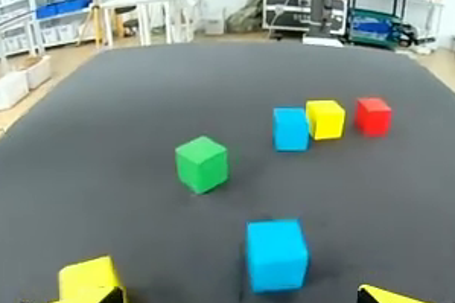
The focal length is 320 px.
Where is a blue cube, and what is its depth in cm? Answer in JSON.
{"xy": [277, 253], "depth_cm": 17.1}
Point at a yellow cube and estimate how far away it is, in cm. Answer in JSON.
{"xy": [324, 113], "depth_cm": 30.7}
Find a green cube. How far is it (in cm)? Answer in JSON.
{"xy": [203, 159], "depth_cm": 23.9}
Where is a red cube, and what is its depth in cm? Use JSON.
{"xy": [372, 119], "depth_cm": 31.9}
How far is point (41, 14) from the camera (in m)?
3.442
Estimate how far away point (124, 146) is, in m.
0.306
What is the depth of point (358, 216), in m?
0.234
